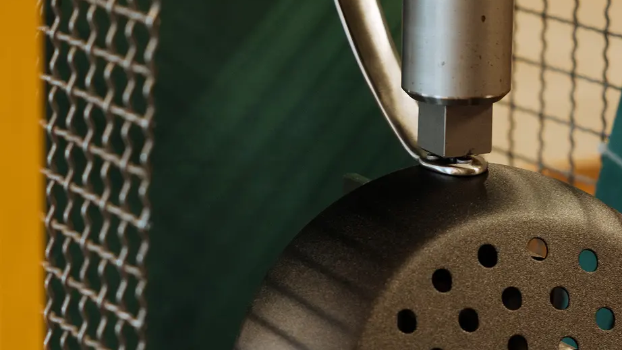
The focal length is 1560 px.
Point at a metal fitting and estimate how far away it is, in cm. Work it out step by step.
Pixel: (455, 129)
Edges: (419, 128), (490, 130)
Size in pixels = √((490 − 419)² + (130 − 128)²) = 71 px
Real size ≈ 2.8 cm
Distance from the camera = focal length × real size ÷ size in pixels = 1560 × 2.8 ÷ 71 = 61.5 cm
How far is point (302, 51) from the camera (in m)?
0.831
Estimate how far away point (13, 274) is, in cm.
60.1
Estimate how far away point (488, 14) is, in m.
0.594
